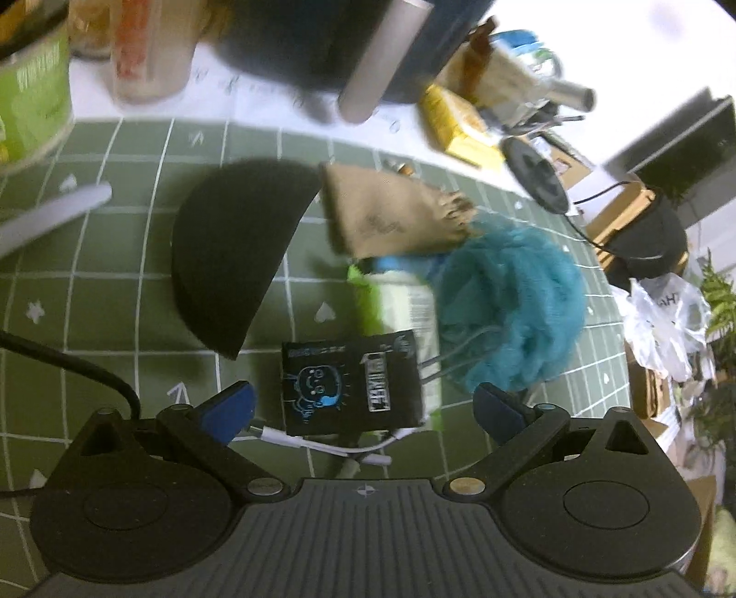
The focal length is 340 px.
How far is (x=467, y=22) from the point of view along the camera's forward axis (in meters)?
0.249

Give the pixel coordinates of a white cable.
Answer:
(331,449)

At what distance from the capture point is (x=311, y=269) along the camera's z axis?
23.1 centimetres

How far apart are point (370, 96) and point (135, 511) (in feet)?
0.990

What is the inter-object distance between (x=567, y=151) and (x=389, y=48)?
937mm

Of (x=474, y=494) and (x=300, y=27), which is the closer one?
(x=474, y=494)

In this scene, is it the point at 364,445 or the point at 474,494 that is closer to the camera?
the point at 474,494

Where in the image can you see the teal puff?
(511, 304)

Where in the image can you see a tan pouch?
[387, 216]

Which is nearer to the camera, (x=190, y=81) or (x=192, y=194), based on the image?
(x=192, y=194)

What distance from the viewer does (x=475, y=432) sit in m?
0.245

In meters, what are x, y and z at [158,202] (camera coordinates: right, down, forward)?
(-0.141, -0.071, 0.194)

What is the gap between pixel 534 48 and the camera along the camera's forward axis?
322mm

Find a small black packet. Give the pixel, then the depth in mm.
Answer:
(354, 382), 169 mm

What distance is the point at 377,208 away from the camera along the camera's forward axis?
0.254 metres

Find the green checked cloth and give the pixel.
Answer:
[92, 321]

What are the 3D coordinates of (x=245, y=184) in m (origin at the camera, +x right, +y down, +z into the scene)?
(-0.070, -0.072, 0.184)

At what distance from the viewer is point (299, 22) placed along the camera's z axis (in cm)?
22.1

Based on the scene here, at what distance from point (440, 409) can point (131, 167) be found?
11.42 inches

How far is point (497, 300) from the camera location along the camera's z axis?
0.645 ft

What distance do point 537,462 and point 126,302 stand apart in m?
0.208

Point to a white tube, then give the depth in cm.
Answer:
[409,307], 21.3 cm

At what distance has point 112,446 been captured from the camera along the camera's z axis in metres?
0.071
